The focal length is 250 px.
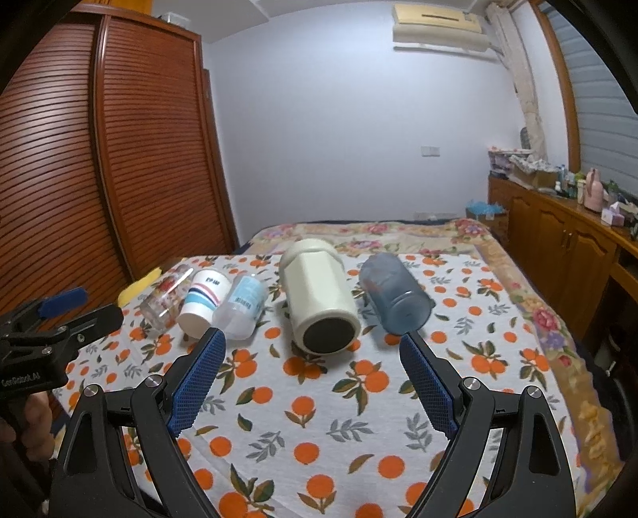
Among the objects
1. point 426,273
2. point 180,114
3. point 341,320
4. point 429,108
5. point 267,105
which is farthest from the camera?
point 267,105

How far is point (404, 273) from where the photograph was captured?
10.76 inches

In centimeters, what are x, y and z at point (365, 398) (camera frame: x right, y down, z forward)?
(4.9, 12.4, 19.9)

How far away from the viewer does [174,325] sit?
323mm

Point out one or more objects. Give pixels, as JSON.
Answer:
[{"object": "blue-grey glass", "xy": [395, 297]}]

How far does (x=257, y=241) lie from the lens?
1.353 m

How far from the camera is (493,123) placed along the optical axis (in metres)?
1.479

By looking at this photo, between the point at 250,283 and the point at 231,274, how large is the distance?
164mm

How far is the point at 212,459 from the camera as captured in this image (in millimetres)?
147

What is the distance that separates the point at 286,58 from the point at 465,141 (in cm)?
174.3

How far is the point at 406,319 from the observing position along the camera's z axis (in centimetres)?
25.0

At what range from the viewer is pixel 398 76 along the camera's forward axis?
152.4cm

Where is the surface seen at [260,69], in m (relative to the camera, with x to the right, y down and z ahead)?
(-0.471, -1.788, 1.686)

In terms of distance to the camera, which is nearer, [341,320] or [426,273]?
[341,320]

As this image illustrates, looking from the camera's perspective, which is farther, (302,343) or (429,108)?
(429,108)

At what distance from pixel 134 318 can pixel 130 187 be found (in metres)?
0.659

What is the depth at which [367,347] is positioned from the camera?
258mm

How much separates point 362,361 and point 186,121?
131.8 cm
